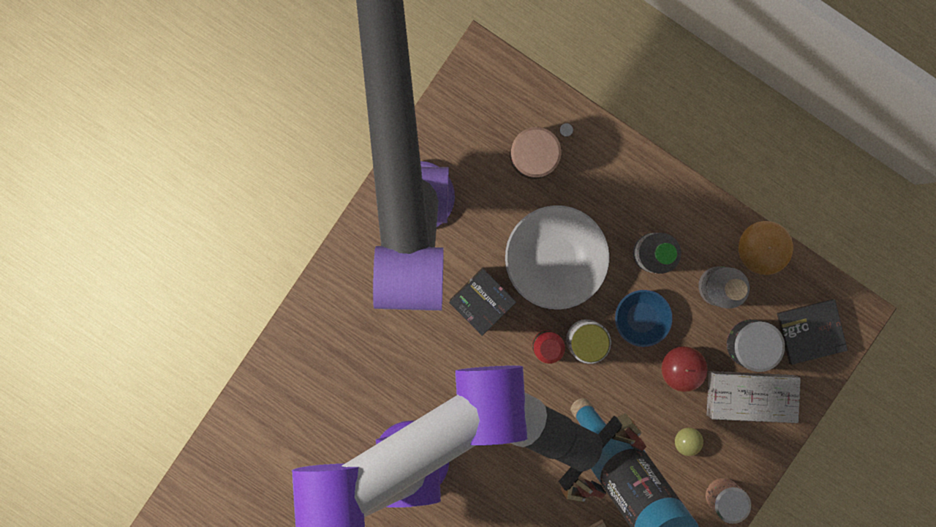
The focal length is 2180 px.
Weighing pixel (606, 108) against the box at (482, 301) for camera distance, the nearer is the box at (482, 301).
Weighing pixel (371, 116) against the bowl at (556, 257) for camera distance, the nearer is pixel (371, 116).
Looking through the camera, the jar at (589, 341) is about 3.20m away.
